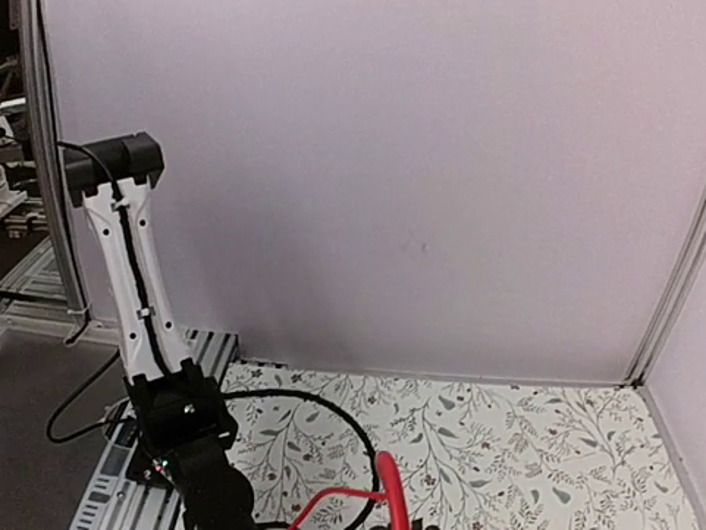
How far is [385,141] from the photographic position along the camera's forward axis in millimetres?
656

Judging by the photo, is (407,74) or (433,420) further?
(433,420)

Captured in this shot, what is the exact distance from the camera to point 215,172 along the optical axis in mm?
697

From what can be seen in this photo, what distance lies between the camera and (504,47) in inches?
22.67

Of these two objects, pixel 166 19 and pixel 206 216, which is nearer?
pixel 166 19

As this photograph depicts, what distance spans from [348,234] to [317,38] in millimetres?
282

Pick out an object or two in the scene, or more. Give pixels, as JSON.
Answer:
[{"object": "red cable", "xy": [391, 495]}]

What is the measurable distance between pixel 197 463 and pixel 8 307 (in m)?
0.774

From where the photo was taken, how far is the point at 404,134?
64.9 centimetres

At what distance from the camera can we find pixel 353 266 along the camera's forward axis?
0.759 meters

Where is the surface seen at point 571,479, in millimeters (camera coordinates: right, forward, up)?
(302, 606, -299)

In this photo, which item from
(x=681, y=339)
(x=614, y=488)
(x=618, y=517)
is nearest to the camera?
(x=618, y=517)

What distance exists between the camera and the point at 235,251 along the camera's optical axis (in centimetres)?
76.2

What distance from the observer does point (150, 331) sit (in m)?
0.407

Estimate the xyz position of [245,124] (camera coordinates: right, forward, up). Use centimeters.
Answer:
(-14.8, 65.7, 19.2)

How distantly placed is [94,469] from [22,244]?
80.0 cm

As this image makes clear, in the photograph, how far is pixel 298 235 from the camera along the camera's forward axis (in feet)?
2.426

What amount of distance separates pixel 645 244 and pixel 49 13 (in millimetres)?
970
